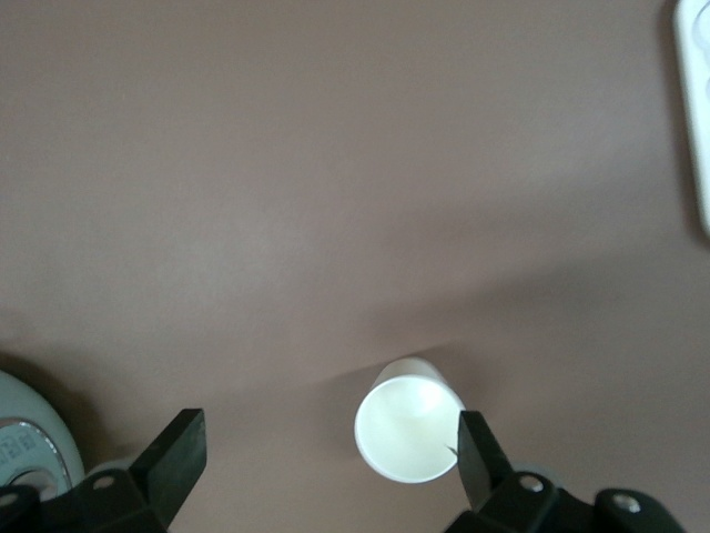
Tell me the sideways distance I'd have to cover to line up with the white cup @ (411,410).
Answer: right by 5.6 centimetres
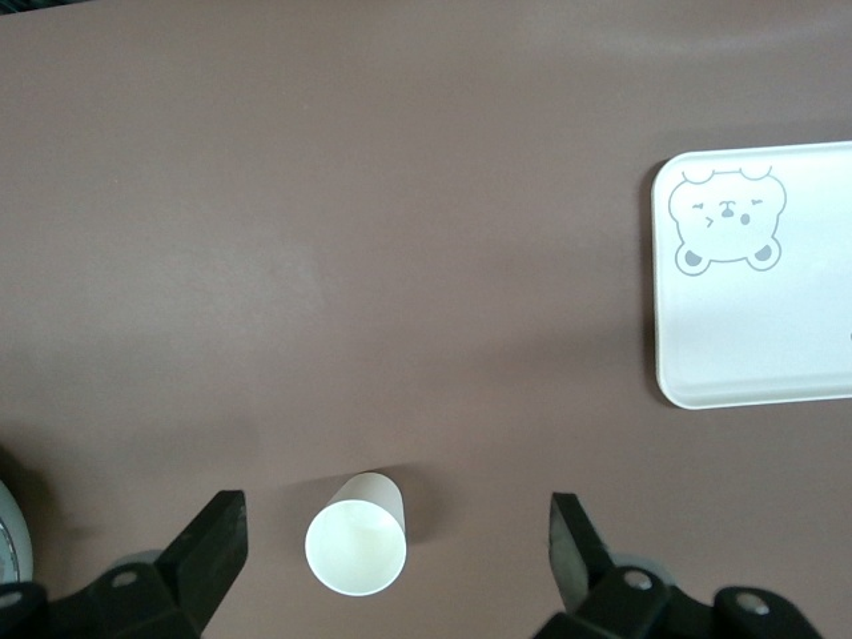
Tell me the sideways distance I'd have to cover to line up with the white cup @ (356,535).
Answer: left by 5.7 centimetres
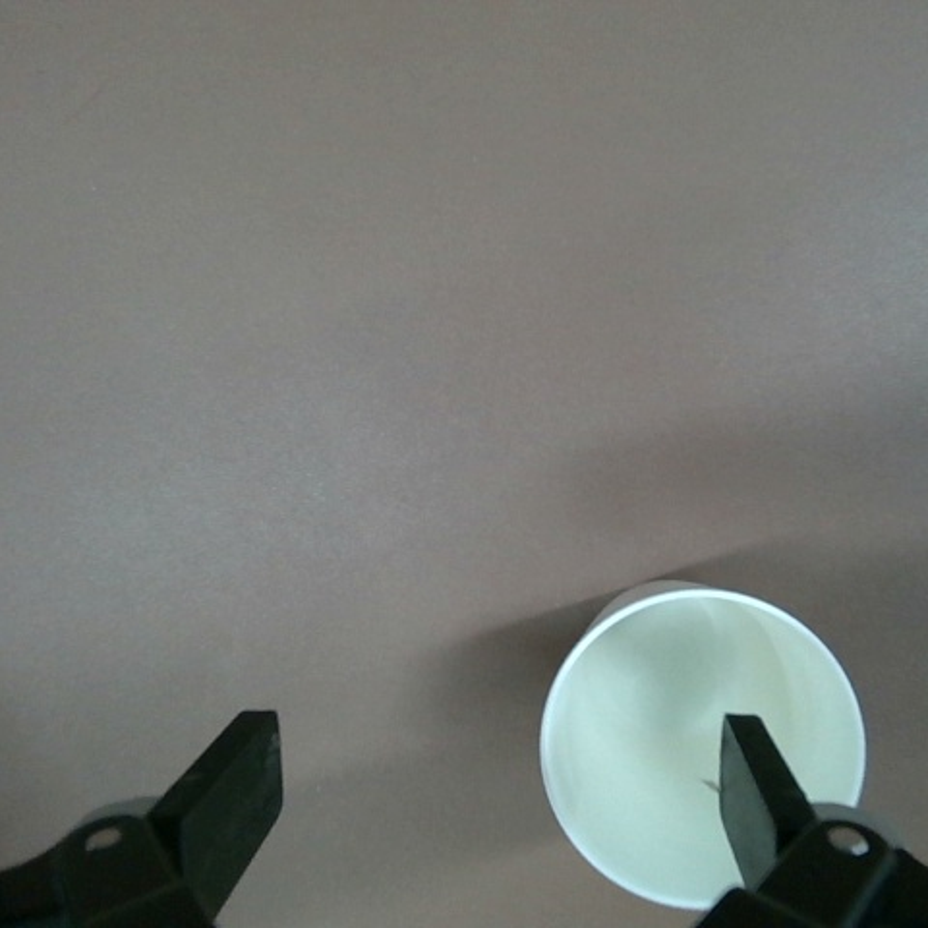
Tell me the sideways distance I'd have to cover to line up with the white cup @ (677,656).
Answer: right by 5.5 centimetres
